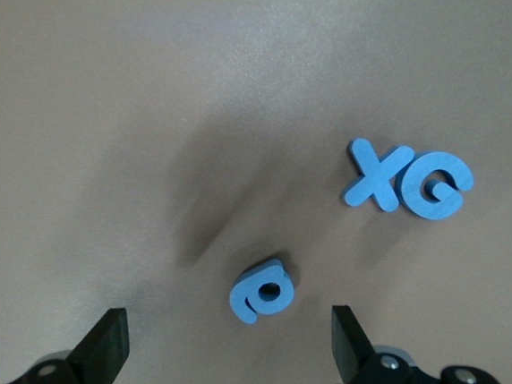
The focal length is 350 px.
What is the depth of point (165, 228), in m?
0.173
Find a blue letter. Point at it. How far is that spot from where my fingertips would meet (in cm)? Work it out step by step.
Where the fingertips would meet: pixel (230, 311), depth ~ 16.4 cm
Blue letter: pixel (445, 200), depth ~ 16.0 cm
Forward = object depth - fingertip depth = 16.0 - 16.4 = -0.4 cm
Right of the fingertips ~ 10.0 cm
Down from the fingertips ~ -5.3 cm
Straight-line distance = sqrt(forward**2 + right**2 + down**2) = sqrt((-0.4)**2 + 10.0**2 + (-5.3)**2) = 11.3 cm
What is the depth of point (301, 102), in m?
0.160
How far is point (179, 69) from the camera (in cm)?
15.8
